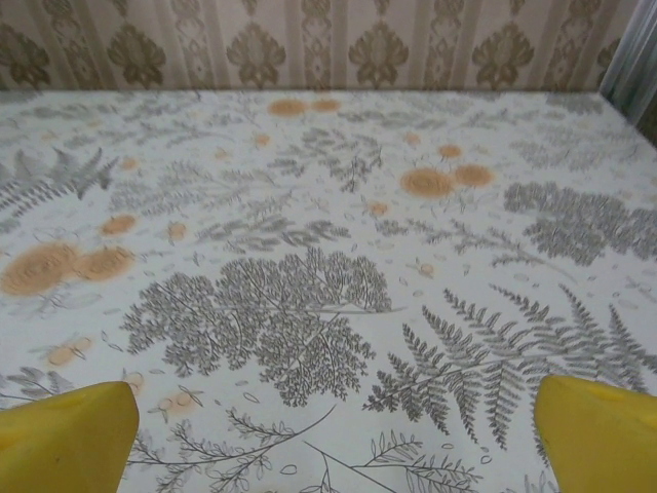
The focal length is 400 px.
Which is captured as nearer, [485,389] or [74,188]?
[485,389]

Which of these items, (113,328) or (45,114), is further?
(45,114)

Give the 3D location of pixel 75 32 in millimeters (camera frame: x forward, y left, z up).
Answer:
(452, 292, 244)

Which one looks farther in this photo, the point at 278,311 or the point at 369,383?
the point at 278,311

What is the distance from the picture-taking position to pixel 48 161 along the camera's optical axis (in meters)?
0.35

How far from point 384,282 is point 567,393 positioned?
169mm

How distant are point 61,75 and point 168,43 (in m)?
0.15

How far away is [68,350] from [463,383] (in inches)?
8.35

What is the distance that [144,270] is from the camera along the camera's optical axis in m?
0.26

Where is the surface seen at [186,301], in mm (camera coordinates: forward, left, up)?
(241, 87, -33)

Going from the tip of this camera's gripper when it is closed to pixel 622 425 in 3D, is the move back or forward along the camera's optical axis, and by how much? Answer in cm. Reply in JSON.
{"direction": "back", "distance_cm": 2.5}

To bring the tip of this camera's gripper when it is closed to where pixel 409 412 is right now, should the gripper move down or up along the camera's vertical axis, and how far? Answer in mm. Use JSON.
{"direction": "down", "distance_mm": 44}

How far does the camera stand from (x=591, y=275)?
253 mm

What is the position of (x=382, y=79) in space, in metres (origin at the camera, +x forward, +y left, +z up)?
(0.480, -0.061, 0.200)

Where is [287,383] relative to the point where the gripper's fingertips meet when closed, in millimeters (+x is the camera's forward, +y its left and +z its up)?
(110, 23, -34)

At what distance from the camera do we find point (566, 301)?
23.9cm

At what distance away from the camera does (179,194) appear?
1.037 feet

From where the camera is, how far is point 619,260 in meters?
0.26

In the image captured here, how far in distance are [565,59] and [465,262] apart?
1.144ft

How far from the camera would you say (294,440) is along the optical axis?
184 millimetres

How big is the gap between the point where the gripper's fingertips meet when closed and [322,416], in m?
0.11

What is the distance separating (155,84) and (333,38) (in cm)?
22.6

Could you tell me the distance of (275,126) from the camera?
15.40 inches

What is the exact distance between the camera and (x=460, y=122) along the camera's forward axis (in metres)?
0.40

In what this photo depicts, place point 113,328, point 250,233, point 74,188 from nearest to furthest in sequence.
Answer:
point 113,328
point 250,233
point 74,188

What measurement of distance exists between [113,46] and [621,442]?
0.56 metres

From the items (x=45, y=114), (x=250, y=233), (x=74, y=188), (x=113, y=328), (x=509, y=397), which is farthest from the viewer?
(x=45, y=114)
